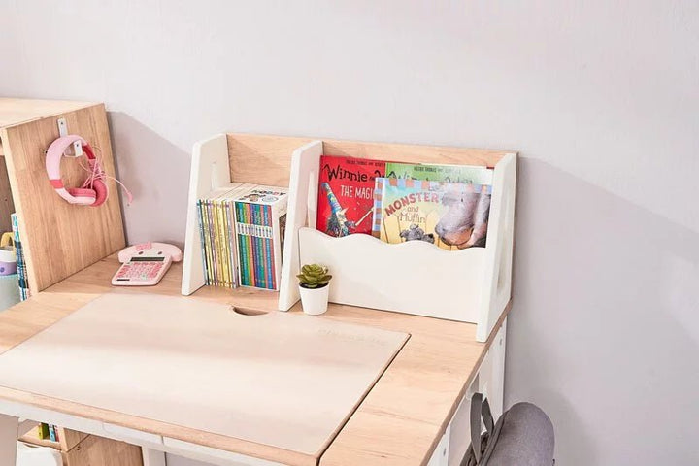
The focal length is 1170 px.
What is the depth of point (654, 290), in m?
2.373
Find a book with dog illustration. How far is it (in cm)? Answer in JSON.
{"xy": [431, 212], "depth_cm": 243.4}
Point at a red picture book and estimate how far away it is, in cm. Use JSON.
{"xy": [347, 194], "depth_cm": 251.3}
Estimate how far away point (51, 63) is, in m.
2.812
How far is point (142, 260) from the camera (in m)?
2.709
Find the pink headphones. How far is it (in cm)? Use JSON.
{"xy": [90, 184], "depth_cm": 273.9}
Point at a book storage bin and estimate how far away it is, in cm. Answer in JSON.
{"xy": [365, 253], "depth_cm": 243.8}
